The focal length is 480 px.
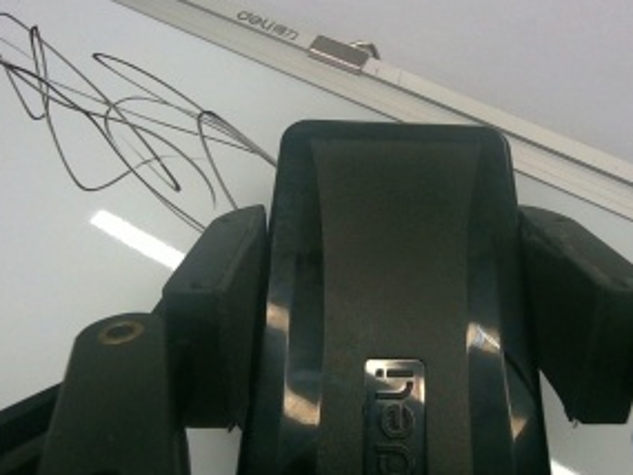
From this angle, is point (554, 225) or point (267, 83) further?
point (267, 83)

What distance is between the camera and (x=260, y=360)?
0.256 ft

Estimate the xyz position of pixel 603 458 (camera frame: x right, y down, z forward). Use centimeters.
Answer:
(6.3, 4.8, 9.9)

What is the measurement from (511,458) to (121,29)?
167 millimetres

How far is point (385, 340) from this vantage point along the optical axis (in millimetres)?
76

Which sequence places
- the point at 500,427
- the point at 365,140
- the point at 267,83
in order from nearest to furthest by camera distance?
1. the point at 500,427
2. the point at 365,140
3. the point at 267,83

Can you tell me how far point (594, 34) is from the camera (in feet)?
0.562

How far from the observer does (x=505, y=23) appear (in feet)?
0.573

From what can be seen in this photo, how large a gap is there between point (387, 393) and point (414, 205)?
0.034 metres

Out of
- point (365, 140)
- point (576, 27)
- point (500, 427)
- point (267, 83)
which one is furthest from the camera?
point (576, 27)

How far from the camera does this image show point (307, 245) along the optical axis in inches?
3.37

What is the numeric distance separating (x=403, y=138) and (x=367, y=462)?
0.194ft

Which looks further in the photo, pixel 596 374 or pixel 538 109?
pixel 538 109

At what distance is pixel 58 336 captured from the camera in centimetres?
11.8

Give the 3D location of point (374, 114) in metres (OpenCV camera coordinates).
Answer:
(0.017, -0.037, 0.144)

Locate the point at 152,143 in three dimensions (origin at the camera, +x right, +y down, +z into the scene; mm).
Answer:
(-47, -27, 143)

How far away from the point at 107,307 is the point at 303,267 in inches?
2.45

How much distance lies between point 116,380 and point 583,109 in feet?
0.522

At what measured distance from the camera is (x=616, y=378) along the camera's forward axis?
69 millimetres

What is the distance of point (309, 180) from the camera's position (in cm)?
9.2

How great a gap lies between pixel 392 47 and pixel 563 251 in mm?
117

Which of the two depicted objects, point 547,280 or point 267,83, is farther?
point 267,83

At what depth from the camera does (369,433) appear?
69 millimetres
